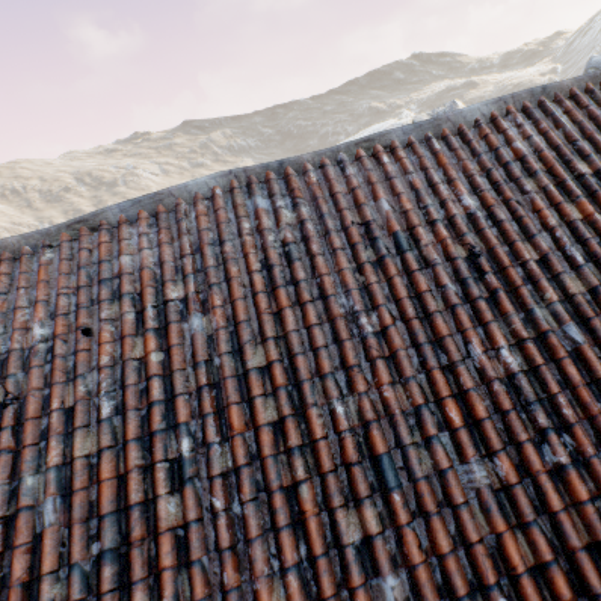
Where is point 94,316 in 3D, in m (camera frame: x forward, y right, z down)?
(4.43, -1.74, 0.11)

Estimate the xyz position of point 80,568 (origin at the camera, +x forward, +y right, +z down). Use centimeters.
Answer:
(343, -136, 167)

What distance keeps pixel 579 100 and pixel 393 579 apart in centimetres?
473

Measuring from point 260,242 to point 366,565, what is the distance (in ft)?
8.77

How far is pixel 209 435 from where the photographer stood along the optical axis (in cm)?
365

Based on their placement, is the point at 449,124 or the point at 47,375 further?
the point at 449,124

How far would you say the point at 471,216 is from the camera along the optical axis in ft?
13.7

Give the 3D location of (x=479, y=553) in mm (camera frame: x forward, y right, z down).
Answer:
(2960, 1096, 1512)

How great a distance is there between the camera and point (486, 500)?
3.08 m

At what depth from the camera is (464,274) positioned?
3.89 meters

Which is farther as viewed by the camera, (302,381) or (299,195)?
(299,195)

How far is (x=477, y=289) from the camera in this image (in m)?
3.83

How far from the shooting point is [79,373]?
162 inches

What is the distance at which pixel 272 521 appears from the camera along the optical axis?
333 cm

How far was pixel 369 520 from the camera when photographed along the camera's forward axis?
3.17m

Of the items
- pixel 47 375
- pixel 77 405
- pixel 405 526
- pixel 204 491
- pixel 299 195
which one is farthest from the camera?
pixel 299 195

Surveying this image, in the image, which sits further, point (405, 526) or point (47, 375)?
point (47, 375)

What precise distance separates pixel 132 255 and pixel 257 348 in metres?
1.62

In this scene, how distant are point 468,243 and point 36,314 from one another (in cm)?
378

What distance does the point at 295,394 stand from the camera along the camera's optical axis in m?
3.72

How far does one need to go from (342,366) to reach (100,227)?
9.11ft

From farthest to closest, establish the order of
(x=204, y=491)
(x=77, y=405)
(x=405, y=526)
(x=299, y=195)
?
(x=299, y=195) → (x=77, y=405) → (x=204, y=491) → (x=405, y=526)

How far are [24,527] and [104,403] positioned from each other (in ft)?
2.86
